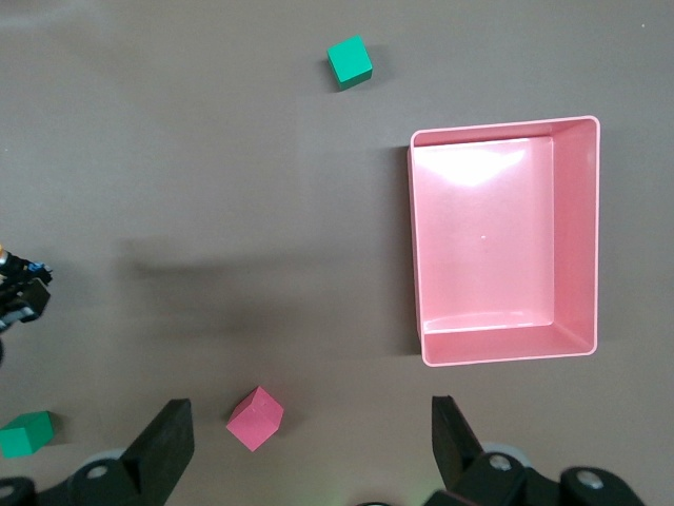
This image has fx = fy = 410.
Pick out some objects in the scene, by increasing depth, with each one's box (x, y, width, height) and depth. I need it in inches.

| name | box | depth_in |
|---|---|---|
| green cube | [328, 35, 45, 56] | 22.0 |
| pink cube | [226, 387, 57, 64] | 24.8 |
| pink plastic bin | [409, 116, 190, 250] | 24.8 |
| green cube | [0, 411, 54, 48] | 25.9 |

